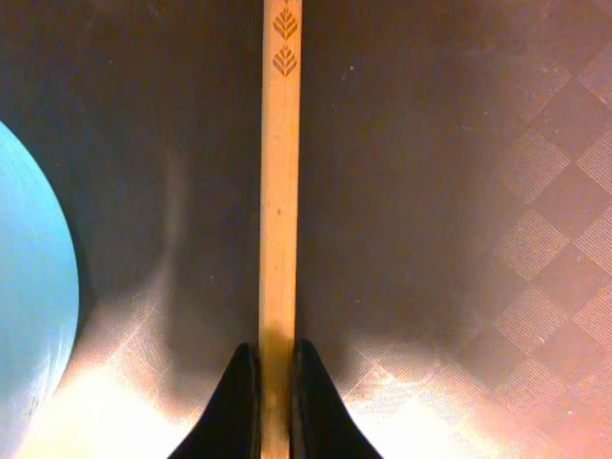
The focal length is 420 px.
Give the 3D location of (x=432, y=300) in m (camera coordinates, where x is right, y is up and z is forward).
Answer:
(0.029, -0.016, 0.099)

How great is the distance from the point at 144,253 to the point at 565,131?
0.324 feet

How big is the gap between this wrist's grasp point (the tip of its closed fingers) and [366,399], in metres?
0.03

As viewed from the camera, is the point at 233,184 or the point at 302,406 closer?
the point at 302,406

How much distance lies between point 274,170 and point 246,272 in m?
0.03

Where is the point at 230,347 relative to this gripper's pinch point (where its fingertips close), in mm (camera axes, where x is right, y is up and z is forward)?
(-9, 5, 7)

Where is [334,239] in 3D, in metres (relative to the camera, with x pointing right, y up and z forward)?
(0.006, -0.002, 0.097)

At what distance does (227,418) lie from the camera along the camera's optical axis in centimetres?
6.4

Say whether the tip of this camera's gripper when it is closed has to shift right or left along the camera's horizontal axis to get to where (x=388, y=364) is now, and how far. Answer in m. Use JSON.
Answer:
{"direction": "right", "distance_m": 0.029}

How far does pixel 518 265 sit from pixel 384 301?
31 millimetres

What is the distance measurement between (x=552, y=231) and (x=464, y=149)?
0.03m

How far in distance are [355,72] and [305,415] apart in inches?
2.75

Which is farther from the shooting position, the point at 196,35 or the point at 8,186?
the point at 196,35

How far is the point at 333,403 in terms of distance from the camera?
0.225 feet

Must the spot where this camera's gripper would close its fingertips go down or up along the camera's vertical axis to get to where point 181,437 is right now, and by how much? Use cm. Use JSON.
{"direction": "down", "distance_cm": 2.0}

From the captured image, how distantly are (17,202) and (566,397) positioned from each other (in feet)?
0.41

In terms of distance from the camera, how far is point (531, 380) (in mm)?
102

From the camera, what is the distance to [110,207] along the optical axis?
0.315 feet

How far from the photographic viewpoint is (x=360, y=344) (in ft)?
0.33

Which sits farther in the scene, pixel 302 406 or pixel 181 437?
pixel 181 437

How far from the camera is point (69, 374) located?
0.10 metres

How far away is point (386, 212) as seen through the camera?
0.10 meters

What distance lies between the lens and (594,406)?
10.3 centimetres

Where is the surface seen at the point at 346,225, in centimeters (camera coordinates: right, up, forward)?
(0.9, 0.1, 9.7)

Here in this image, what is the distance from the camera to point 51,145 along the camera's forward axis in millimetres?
94
